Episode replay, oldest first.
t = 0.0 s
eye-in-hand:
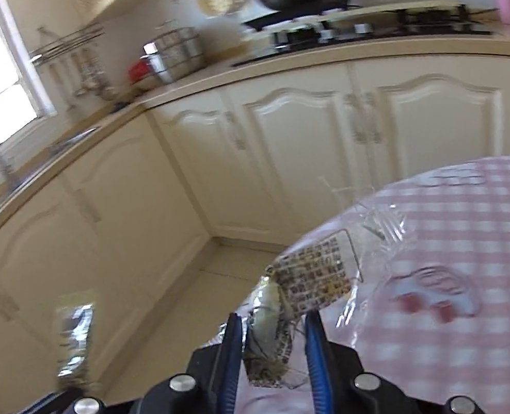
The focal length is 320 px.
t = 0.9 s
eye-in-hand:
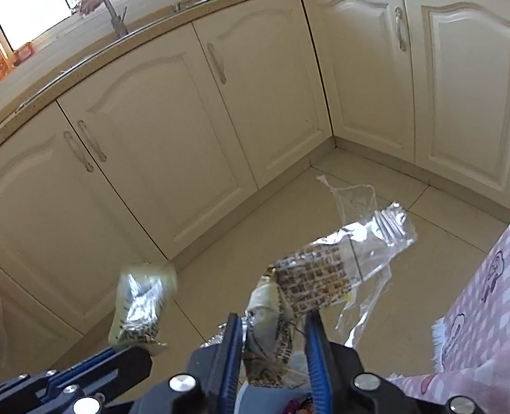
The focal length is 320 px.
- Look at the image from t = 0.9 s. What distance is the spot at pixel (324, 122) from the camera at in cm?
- 132.0 cm
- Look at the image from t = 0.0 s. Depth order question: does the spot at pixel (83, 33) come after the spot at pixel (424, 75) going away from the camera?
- Yes
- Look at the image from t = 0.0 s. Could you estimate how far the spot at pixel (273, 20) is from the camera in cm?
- 87.2 cm
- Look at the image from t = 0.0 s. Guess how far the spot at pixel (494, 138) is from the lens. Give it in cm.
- 59.3 cm
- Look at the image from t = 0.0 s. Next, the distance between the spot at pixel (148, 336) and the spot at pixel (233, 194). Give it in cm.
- 70.8 cm
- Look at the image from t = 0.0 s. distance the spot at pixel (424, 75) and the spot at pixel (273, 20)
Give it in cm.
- 50.3 cm
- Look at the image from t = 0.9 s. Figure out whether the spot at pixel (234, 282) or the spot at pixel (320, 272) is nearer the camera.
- The spot at pixel (320, 272)
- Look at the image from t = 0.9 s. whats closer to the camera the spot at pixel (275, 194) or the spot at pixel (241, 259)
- The spot at pixel (241, 259)
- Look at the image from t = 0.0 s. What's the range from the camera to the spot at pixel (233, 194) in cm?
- 126.5 cm
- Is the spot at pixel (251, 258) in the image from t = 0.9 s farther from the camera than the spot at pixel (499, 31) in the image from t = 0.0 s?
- Yes
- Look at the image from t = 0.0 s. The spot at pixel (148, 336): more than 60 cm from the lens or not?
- Yes
